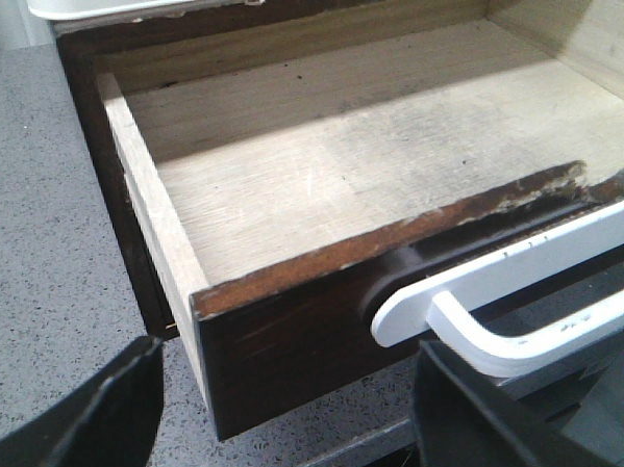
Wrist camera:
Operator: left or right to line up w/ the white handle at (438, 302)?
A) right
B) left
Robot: A)
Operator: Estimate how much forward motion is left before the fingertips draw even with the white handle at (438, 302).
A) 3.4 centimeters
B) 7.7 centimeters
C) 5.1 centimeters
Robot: C)
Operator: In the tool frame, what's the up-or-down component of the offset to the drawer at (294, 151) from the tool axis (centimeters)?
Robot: 1.0 centimeters up
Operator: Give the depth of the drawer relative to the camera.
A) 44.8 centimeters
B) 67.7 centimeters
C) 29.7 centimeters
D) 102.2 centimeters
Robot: C)
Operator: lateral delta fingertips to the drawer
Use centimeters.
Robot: 0.5 centimeters right
